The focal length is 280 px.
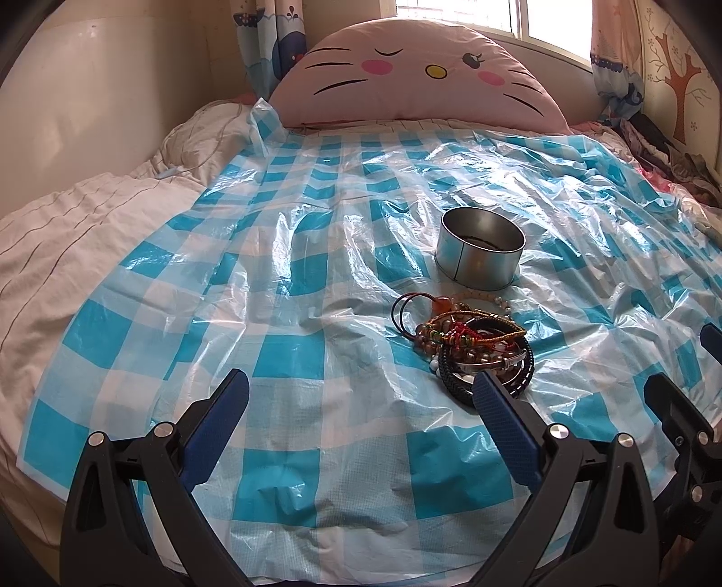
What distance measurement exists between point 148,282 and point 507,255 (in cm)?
36.1

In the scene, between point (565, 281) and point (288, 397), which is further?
point (565, 281)

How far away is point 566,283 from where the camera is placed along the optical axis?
26.4 cm

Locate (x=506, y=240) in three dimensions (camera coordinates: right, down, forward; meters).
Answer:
(0.181, -0.066, 0.302)

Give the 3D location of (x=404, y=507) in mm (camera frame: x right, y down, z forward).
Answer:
(26, 120, 121)

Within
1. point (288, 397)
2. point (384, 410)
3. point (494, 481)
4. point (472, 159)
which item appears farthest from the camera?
point (472, 159)

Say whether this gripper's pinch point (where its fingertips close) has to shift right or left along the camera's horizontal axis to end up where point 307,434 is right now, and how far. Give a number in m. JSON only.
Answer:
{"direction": "left", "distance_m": 0.033}

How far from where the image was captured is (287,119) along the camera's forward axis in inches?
30.57

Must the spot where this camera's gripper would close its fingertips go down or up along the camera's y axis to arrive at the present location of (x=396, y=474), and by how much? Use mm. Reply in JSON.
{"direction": "down", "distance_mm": 68}

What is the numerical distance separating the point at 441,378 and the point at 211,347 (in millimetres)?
184

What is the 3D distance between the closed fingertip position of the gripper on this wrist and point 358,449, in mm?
58

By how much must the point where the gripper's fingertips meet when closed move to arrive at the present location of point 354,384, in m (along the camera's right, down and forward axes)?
(-0.002, 0.028, 0.057)

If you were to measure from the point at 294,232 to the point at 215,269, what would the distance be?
118 millimetres

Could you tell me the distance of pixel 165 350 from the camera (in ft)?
0.615

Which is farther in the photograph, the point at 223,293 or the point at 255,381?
the point at 223,293

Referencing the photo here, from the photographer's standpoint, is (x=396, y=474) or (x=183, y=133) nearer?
(x=396, y=474)

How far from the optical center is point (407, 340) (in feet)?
0.750

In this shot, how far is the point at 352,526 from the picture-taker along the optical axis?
0.114m

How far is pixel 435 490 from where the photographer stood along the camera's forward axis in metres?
0.123

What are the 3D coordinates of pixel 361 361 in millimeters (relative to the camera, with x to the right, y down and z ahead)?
(2, 49, 198)

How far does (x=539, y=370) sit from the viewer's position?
0.187 meters

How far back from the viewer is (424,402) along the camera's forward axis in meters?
0.159

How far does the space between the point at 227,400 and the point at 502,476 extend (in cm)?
14.4

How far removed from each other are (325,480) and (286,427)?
0.160 ft

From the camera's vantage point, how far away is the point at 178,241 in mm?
294

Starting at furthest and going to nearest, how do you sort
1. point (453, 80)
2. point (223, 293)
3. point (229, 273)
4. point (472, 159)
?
1. point (453, 80)
2. point (472, 159)
3. point (229, 273)
4. point (223, 293)

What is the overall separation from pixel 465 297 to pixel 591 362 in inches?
5.66
